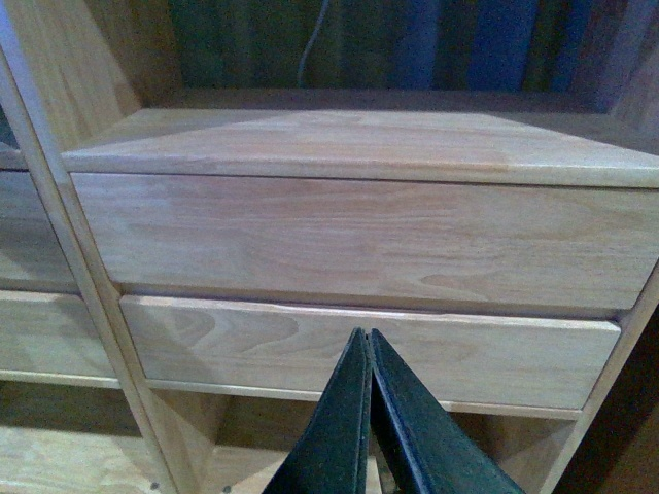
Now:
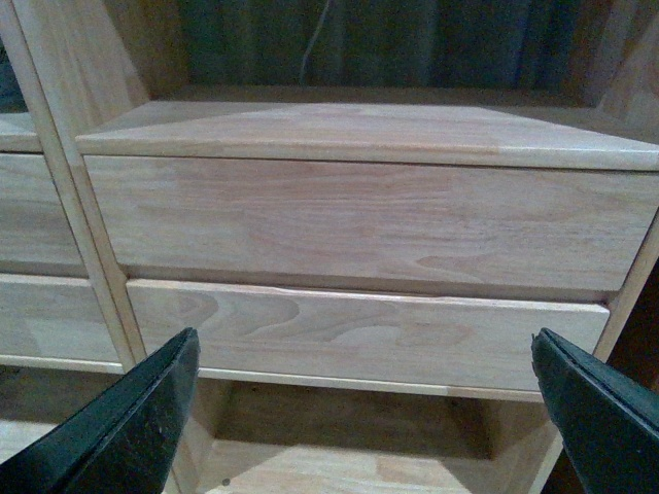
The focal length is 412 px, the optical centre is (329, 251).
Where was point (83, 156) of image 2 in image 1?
[70, 174]
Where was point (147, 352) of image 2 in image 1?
[144, 367]
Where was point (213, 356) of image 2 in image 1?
[210, 372]
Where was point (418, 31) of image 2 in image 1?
[420, 29]
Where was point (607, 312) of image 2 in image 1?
[618, 330]
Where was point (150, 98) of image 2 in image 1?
[142, 105]
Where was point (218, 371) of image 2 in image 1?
[216, 386]
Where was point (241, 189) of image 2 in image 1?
[236, 207]
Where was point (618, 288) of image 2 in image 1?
[630, 306]
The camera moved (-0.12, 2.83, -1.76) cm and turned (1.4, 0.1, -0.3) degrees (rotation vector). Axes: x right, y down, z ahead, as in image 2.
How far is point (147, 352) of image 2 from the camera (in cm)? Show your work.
In image 1: (144, 367)
Lens distortion: small
Corrected for the turn = (144, 367) rotated by (-1.4, -0.1, 0.3) degrees = (141, 377)
Parallax in y = 377 - 352 = 25 px
Pixels from centre = 377 - 251 = 126 px
Depth = (focal length · move down - pixels from centre · move ahead) / parallax = (412 · 2.83 - 126 · (-1.76)) / 25 = (1165.96 - (-221.76)) / 25 = 1387.72 / 25 = 55.5 cm
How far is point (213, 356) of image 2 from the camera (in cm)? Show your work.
In image 1: (210, 372)
Lens distortion: small
Corrected for the turn = (210, 372) rotated by (-1.4, -0.1, 0.3) degrees = (208, 382)
Parallax in y = 382 - 356 = 26 px
Pixels from centre = 382 - 251 = 131 px
Depth = (focal length · move down - pixels from centre · move ahead) / parallax = (412 · 2.83 - 131 · (-1.76)) / 26 = (1165.96 - (-230.56)) / 26 = 1396.52 / 26 = 53.7 cm
